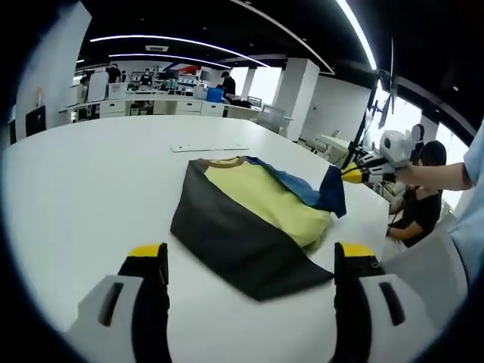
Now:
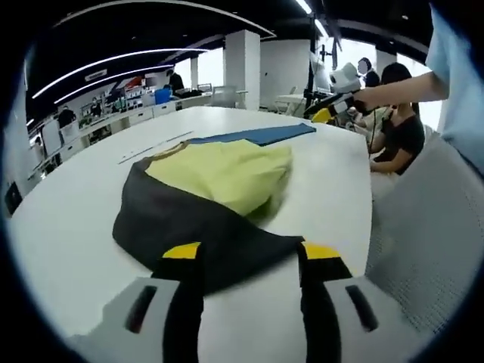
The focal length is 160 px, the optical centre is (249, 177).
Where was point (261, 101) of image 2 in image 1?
[302, 133]
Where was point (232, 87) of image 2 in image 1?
[281, 111]
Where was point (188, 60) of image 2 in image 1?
[246, 69]
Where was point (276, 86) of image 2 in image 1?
[320, 123]
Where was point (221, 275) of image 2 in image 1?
[276, 287]
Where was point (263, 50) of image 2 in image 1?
[319, 84]
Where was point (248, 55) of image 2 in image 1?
[304, 85]
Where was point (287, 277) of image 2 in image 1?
[317, 299]
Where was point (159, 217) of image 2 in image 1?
[228, 227]
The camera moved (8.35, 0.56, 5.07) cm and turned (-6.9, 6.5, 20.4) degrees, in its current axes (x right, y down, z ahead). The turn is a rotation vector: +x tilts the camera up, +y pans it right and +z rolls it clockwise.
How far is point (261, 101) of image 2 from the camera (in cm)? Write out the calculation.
In image 1: (302, 133)
Lens distortion: too large to triangulate
Depth ≈ 480.2 cm
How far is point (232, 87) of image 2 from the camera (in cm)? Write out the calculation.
In image 1: (281, 111)
Lens distortion: too large to triangulate
Depth ≈ 262.9 cm
